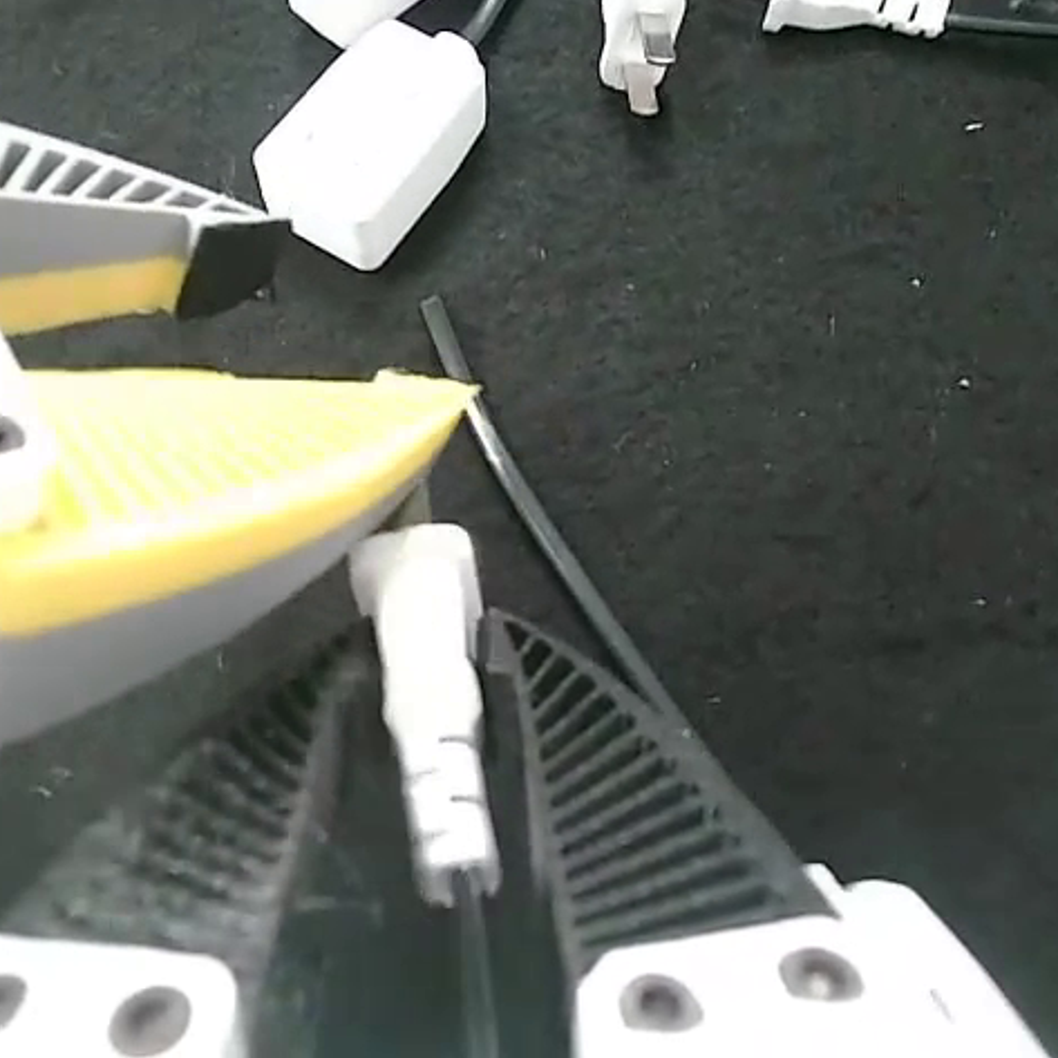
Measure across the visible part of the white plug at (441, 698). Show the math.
True size ≈ 4.3 cm
Opposite edges: (404, 529), (484, 889)
Size in pixels = √((484 − 404)² + (889 − 529)²) = 369 px
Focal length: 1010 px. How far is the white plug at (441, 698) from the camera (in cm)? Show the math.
Distance from the camera = focal length × true size / size in pixels = 1010 × 4.3 / 369 = 11.8 cm
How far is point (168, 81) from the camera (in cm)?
23.7
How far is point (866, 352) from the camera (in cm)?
21.3
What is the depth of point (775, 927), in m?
0.079
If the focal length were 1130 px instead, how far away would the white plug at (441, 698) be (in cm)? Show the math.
Distance from the camera = focal length × true size / size in pixels = 1130 × 4.3 / 369 = 13.2 cm
